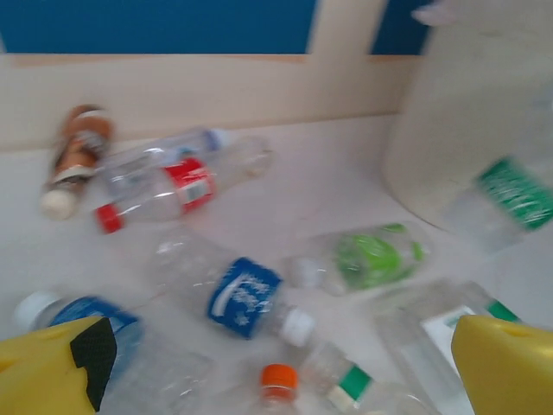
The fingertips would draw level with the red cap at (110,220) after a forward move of 23.8 centimetres.
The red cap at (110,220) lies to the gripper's left.
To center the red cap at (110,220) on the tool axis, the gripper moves 17.6 centimetres left and 9.2 centimetres down.
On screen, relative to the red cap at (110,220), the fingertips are lower.
